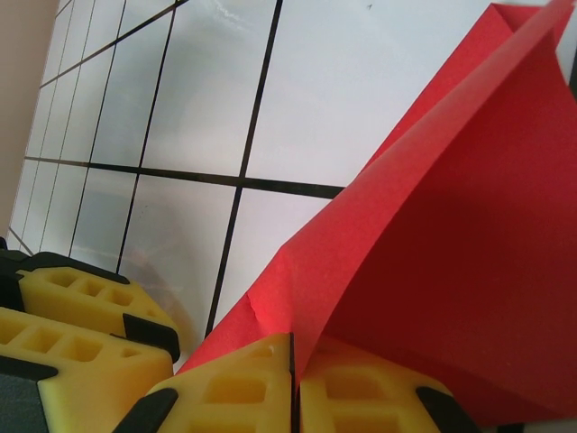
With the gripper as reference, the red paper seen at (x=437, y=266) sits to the right.
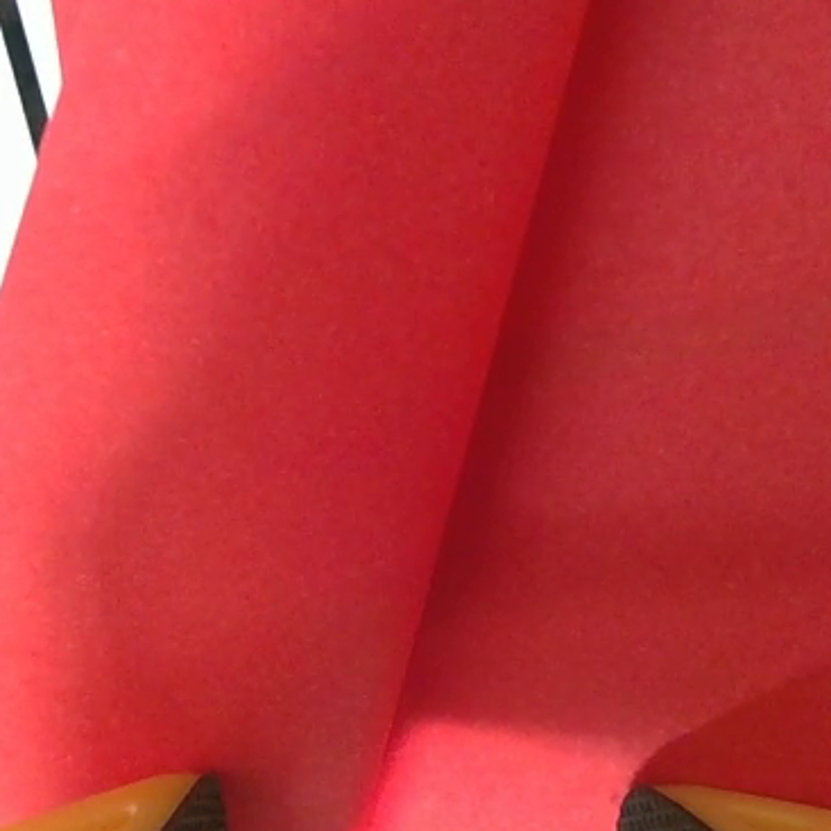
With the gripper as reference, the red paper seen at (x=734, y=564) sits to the right.
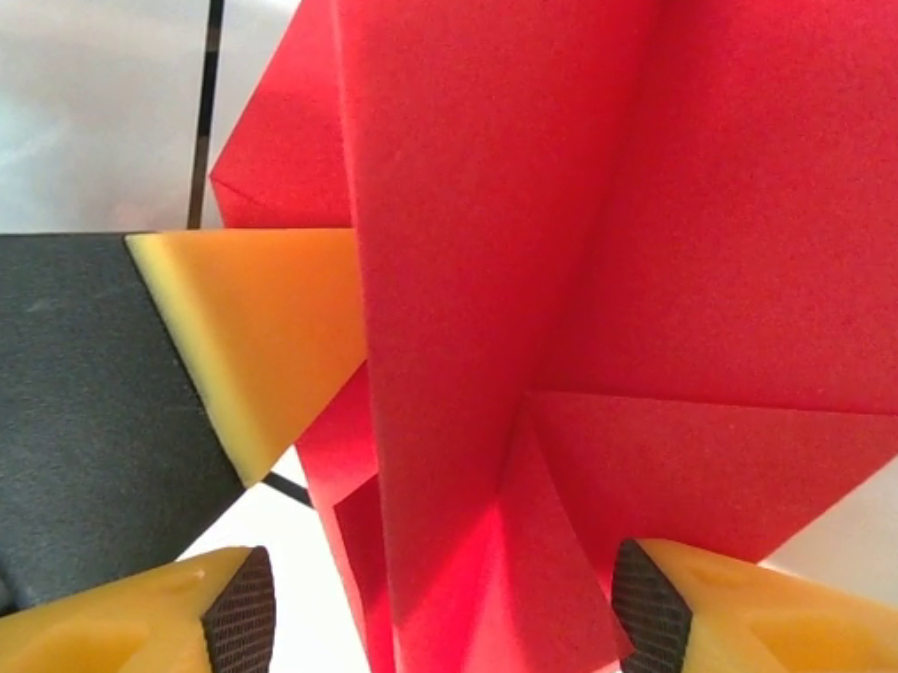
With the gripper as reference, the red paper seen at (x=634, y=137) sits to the right.
